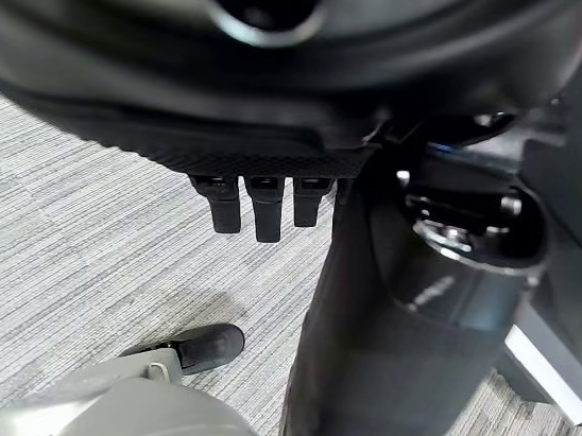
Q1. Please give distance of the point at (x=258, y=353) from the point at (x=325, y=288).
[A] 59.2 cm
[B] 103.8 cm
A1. A

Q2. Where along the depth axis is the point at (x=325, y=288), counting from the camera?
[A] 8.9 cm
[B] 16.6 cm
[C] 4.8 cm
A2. A

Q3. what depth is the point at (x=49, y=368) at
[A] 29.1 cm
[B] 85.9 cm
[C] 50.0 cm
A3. C

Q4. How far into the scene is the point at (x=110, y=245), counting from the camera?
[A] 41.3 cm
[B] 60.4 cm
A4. B

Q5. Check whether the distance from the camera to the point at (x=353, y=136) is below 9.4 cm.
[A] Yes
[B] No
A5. A

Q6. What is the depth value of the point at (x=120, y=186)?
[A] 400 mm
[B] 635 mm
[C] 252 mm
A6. B

